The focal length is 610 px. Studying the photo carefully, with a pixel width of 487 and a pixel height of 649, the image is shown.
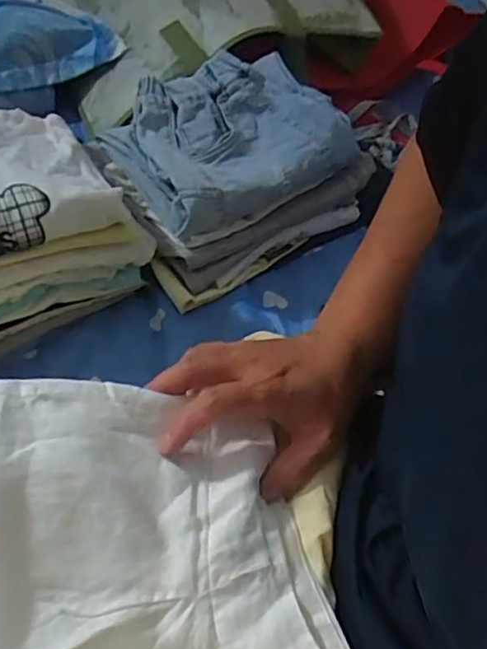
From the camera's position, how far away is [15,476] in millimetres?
339

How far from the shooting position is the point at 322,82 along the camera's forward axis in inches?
37.80

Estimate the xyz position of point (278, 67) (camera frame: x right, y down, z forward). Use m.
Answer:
(0.044, -0.320, 0.749)

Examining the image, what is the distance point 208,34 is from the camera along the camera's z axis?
81.8cm

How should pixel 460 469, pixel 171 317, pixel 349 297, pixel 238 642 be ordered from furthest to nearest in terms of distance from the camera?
pixel 171 317, pixel 349 297, pixel 238 642, pixel 460 469

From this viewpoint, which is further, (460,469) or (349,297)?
(349,297)

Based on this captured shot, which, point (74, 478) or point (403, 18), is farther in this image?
point (403, 18)

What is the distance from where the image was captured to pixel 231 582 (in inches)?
13.39

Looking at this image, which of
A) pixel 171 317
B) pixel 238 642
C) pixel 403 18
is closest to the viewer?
pixel 238 642

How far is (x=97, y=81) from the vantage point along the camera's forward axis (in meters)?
0.84

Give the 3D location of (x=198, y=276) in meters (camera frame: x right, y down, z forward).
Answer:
(-0.049, -0.052, 0.657)

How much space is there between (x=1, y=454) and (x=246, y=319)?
35.8 cm

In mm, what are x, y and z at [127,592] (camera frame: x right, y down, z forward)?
(-64, 147, 335)

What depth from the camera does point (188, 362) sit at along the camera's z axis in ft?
1.27

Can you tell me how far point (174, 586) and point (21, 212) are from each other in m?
0.33

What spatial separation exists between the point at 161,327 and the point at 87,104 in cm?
39.5

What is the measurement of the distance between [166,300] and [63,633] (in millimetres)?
390

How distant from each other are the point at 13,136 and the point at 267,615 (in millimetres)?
497

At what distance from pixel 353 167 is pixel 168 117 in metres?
0.23

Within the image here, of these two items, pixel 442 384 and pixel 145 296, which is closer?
pixel 442 384

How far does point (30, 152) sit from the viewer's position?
59.3 cm

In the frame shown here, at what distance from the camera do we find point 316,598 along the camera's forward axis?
13.61 inches

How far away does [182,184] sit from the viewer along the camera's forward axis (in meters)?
0.61
